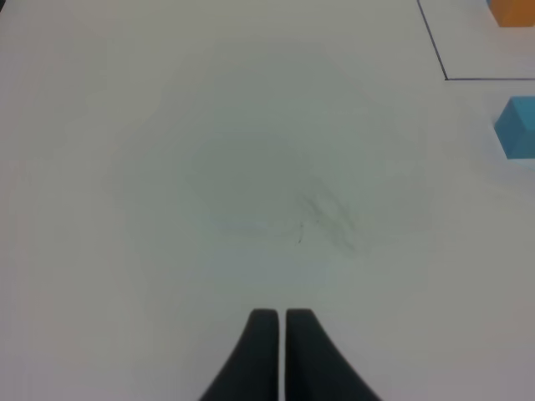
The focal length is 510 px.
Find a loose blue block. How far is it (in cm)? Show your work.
Position in the image: (518, 127)
Edges: (514, 96), (514, 159)
Apparent size = 159 - 96 = 63 px
Physical size: about 5.5 cm
Depth = focal length * physical size / apparent size = 510 * 5.5 / 63 = 44.5 cm
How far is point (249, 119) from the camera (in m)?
0.480
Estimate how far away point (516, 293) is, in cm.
38.3
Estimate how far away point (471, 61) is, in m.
0.535
